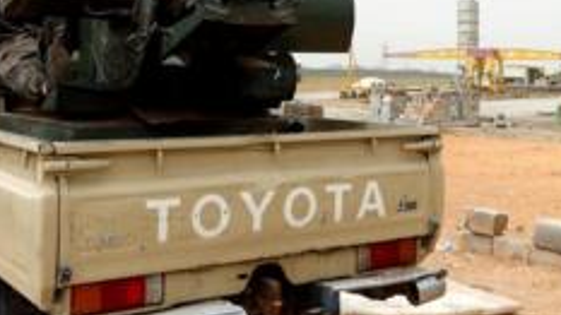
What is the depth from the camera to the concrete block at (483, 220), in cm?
744.1
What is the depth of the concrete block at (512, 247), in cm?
721.5
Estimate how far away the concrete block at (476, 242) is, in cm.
751.4
